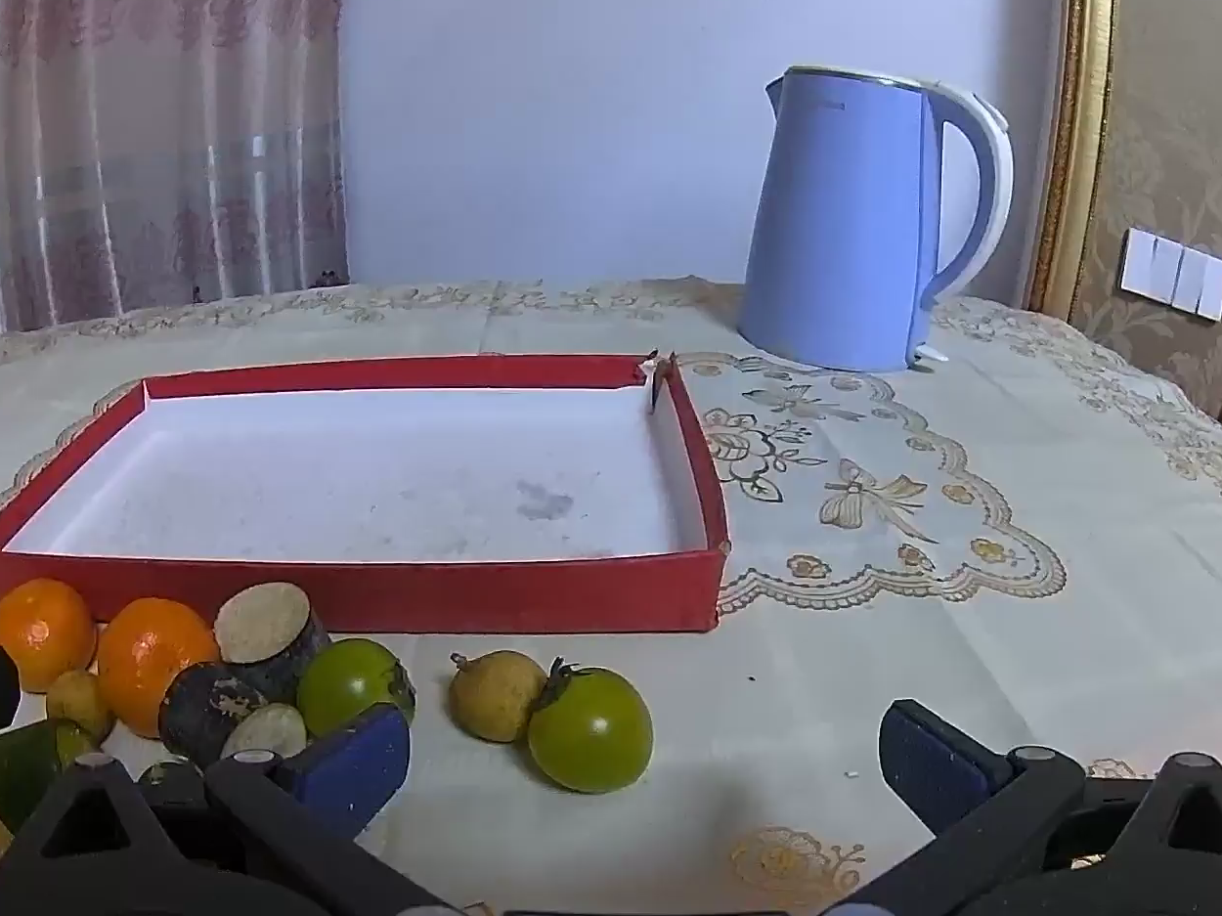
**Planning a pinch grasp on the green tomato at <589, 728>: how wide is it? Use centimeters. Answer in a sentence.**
In reality, the green tomato at <589, 728> is 3.4 centimeters wide.

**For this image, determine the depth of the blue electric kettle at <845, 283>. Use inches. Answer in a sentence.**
The distance between the lens and the blue electric kettle at <845, 283> is 20.0 inches.

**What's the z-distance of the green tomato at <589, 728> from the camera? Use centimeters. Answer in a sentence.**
The camera sees the green tomato at <589, 728> at a depth of 18.9 centimeters.

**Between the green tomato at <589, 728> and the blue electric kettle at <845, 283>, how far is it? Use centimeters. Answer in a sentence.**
From the blue electric kettle at <845, 283> to the green tomato at <589, 728> it is 42.8 centimeters.

